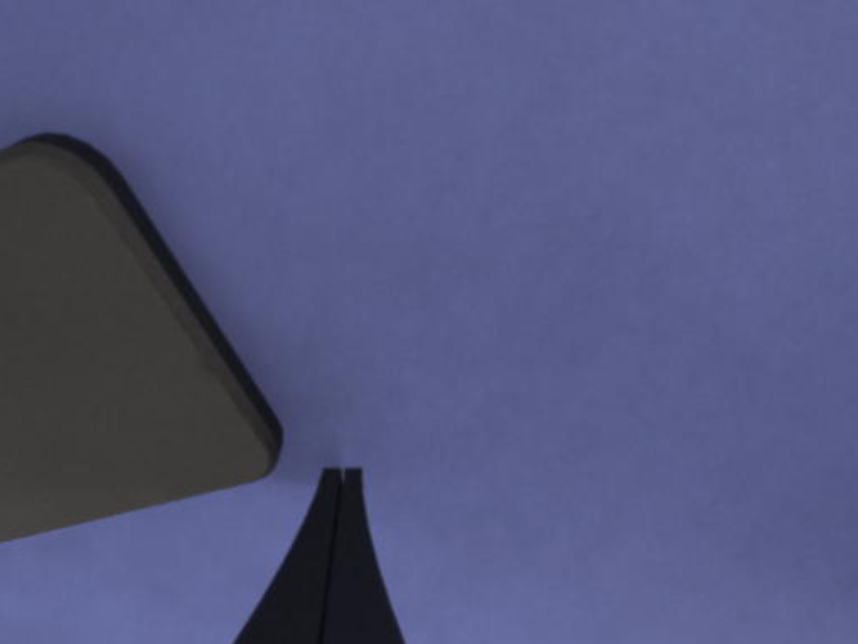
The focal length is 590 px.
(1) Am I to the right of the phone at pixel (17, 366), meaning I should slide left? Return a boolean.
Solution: True
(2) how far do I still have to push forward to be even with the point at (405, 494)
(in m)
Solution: Estimated 0.005 m.
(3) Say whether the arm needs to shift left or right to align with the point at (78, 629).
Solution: Left for the point at (78, 629).
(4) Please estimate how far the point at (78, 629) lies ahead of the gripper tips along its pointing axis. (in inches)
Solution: 0.2 in more.
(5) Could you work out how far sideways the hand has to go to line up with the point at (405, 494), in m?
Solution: Around 0.013 m right.
